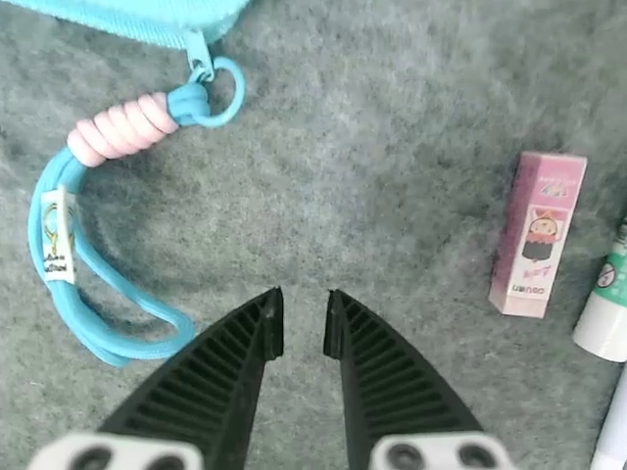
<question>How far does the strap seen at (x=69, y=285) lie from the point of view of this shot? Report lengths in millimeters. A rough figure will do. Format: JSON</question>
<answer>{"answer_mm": 159}</answer>
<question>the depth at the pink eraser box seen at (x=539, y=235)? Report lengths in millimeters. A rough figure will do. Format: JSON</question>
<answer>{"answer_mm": 157}</answer>
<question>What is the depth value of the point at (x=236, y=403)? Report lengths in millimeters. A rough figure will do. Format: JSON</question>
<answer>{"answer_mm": 90}</answer>
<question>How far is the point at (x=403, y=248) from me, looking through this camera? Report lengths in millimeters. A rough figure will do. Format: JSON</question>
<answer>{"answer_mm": 171}</answer>
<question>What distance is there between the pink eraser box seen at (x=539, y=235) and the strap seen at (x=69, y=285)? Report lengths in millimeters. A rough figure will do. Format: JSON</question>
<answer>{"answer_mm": 169}</answer>
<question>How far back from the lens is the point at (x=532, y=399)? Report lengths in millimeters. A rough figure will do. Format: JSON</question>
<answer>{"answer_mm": 190}</answer>
